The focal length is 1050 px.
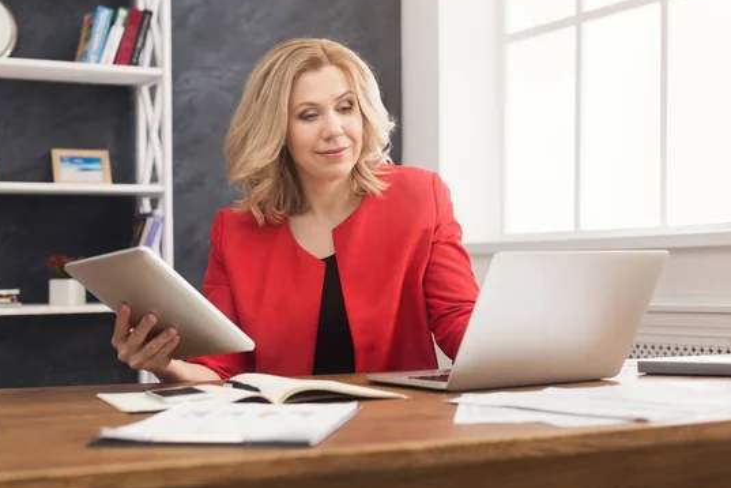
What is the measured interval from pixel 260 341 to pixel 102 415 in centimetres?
89

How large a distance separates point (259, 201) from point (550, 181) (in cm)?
176

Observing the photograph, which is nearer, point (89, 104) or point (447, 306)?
point (447, 306)

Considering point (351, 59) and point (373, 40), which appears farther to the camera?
point (373, 40)

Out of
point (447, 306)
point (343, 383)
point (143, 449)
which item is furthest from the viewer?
point (447, 306)

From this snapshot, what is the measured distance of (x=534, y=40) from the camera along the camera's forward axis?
3.85m

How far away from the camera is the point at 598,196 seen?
351 cm

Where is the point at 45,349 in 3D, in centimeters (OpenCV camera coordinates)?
(-111, 36, 363)

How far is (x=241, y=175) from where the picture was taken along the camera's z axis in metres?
2.29

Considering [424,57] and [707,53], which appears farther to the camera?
[424,57]

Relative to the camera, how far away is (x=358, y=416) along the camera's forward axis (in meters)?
1.16

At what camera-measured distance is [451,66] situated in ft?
13.1

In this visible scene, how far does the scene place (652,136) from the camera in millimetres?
3289

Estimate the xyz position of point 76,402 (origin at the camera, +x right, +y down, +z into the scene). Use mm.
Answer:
(-376, 206, 1369)

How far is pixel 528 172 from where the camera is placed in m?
3.87

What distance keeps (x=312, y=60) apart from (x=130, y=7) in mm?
1699

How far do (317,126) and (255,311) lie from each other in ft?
1.36

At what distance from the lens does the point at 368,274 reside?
2.16 m

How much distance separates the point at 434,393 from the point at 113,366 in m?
2.51

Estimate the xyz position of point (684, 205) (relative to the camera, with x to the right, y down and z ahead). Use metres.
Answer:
(0.96, -0.12, 3.17)

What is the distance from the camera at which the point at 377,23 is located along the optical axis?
4204 millimetres

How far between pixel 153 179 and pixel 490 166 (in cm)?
127

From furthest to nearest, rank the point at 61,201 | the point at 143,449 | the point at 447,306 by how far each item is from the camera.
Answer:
the point at 61,201 → the point at 447,306 → the point at 143,449
